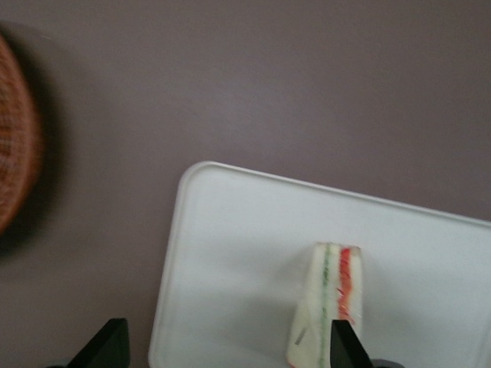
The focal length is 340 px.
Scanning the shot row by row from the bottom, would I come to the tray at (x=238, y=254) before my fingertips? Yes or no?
No.

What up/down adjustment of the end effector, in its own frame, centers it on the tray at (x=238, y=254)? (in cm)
The gripper should go 2.9 cm down.

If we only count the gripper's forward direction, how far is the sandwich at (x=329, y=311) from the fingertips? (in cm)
15.5 cm ahead.

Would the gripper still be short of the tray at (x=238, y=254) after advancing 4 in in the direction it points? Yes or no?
yes

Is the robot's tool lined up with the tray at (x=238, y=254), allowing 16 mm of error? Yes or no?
no

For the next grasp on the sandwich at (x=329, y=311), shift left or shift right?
For the sandwich at (x=329, y=311), it's right.

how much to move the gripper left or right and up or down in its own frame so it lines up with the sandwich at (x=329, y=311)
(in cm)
It's 8.1 cm right and 6.8 cm down.

